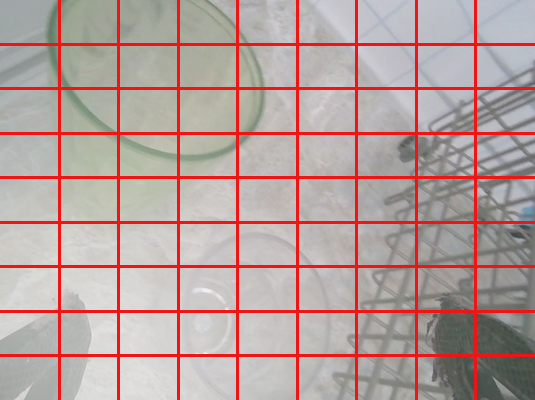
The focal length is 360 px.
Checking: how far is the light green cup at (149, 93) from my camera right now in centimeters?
~19.7 centimetres
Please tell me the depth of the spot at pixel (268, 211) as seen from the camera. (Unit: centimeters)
~31.2 centimetres
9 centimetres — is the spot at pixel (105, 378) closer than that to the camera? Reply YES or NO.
NO
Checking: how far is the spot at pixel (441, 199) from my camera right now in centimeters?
~42.3 centimetres
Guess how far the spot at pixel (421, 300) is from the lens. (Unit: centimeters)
~37.4 centimetres
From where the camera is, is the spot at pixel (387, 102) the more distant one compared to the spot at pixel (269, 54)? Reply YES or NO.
YES
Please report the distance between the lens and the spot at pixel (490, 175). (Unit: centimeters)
~50.6 centimetres
